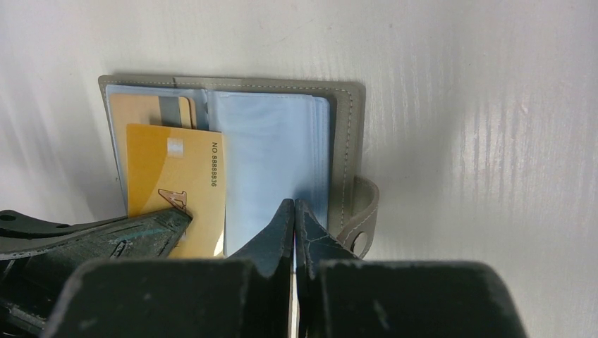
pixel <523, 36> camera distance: 0.104 metres
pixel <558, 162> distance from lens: 0.110 metres
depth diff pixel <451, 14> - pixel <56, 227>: -0.070 metres
